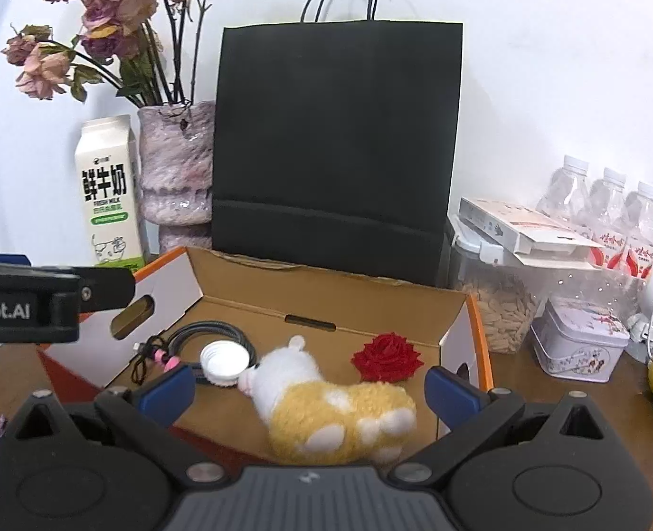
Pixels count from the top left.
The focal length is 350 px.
range offset point (530, 65) behind the plush toy @ (329, 406)	116 millimeters.
range offset point (194, 160) behind point (68, 304)	273 millimeters.
range offset the cardboard box @ (334, 297) behind point (487, 465)	311 millimeters.
